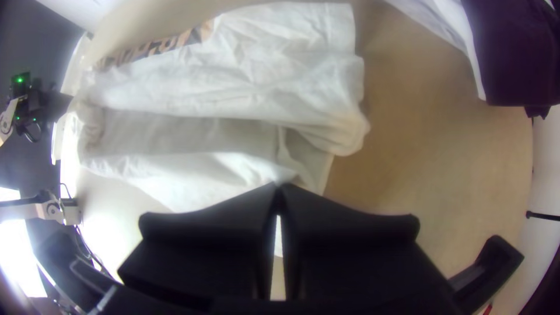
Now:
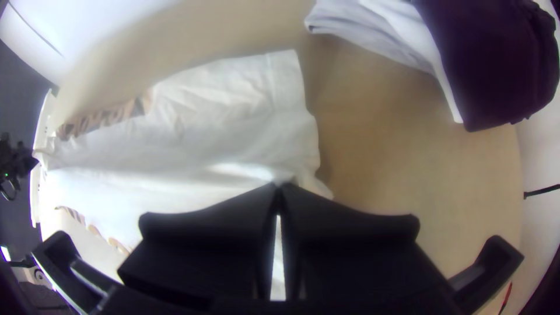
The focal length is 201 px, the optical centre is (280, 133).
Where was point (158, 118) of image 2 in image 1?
[217, 45]
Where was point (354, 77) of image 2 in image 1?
[398, 38]
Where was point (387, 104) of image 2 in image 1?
[423, 65]
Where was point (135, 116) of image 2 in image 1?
[191, 43]
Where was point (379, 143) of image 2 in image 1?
[413, 95]
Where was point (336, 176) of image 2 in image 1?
[374, 114]
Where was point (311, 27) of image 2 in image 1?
out of view
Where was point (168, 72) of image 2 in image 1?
[225, 10]
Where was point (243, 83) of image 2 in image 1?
[303, 22]
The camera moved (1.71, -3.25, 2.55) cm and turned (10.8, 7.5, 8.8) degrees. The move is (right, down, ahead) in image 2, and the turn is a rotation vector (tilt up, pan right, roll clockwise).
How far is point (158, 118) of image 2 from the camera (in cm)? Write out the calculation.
Match in image 1: (217, 45)
Lens distortion: too large to triangulate
Estimated depth ≈ 17.8 cm
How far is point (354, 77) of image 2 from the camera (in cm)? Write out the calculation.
Match in image 1: (398, 38)
Lens distortion: too large to triangulate
Estimated depth ≈ 19.2 cm
